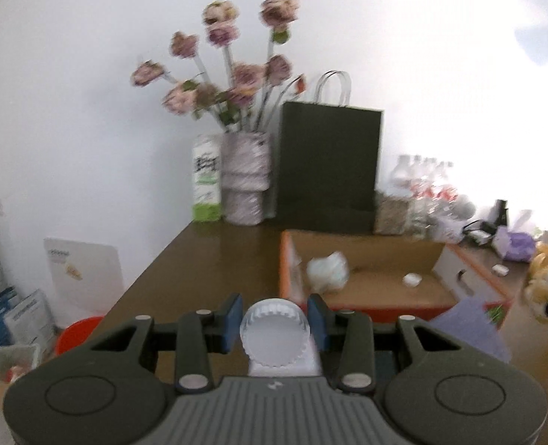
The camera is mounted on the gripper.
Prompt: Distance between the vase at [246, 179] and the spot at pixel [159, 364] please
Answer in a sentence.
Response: They're about 50.8cm apart.

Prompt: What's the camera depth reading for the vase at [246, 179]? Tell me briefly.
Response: 69.5cm from the camera.

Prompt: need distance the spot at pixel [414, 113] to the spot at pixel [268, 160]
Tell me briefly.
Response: Somewhere around 47.2cm.

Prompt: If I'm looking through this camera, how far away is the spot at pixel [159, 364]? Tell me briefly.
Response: Approximately 26.6cm.

